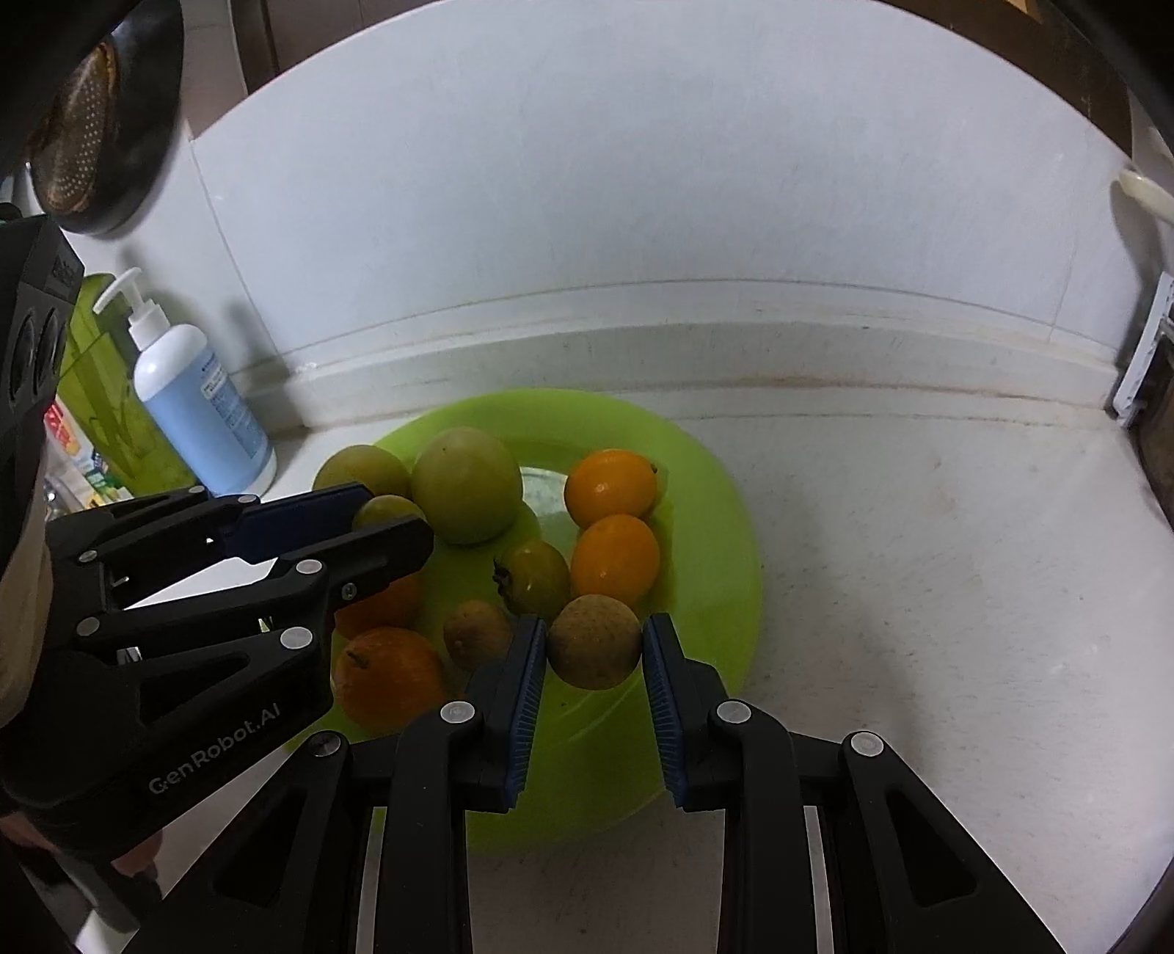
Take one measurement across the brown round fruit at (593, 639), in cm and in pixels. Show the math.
True size ≈ 2.5 cm
Edges: (593, 595), (593, 689)
Size in the image = 689 - 595 = 94 px
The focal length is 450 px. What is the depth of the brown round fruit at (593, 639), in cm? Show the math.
Depth = focal length * true size / size in the image = 450 * 2.5 / 94 = 12.0 cm
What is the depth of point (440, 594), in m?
0.186
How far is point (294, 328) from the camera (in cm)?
24.7
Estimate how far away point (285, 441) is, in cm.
29.8
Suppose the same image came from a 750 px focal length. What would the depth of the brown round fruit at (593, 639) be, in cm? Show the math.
Depth = focal length * true size / size in the image = 750 * 2.5 / 94 = 19.9 cm
